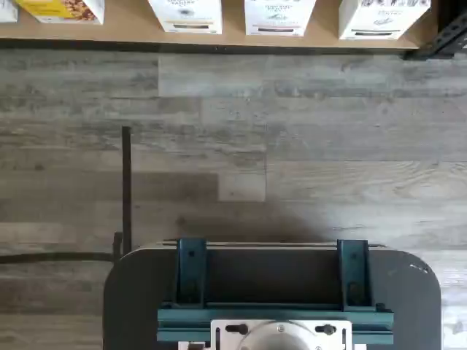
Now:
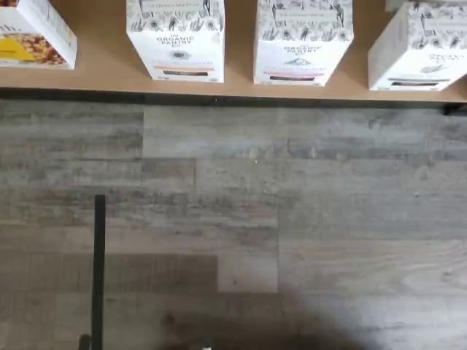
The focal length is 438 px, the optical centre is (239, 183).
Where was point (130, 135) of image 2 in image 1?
[148, 79]
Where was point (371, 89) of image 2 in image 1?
[340, 38]
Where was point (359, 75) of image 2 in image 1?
[331, 26]
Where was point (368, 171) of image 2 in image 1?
[339, 107]
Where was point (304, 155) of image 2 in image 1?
[288, 94]
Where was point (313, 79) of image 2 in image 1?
[292, 30]
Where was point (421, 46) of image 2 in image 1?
[368, 4]
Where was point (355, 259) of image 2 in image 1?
[326, 176]
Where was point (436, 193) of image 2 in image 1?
[393, 124]
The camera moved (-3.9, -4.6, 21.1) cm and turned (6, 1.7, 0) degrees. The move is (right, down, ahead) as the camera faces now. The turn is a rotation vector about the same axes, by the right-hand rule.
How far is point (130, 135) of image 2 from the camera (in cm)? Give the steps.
In image 1: (148, 79)
Lens distortion: small
With the camera's turn undone = (148, 79) rotated by (-6, -1.7, 0) degrees = (136, 126)
Parallax in y = 126 − 135 = -9 px, too small to triangulate
Estimated depth ≈ 80.2 cm
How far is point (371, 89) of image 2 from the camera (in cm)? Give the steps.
In image 1: (340, 38)
Lens distortion: small
With the camera's turn undone = (340, 38) rotated by (-6, -1.7, 0) degrees = (324, 88)
Parallax in x = 324 − 371 = -47 px
Pixels from centre = 324 − 239 = 85 px
Depth = (focal length × move right − pixels from centre × move ahead) ÷ parallax = (438 × (-3.9) − 85 × 21.1) ÷ (-47) = (-1708.2 − 1793.5) ÷ (-47) = -3501.7 ÷ (-47) = 74.5 cm
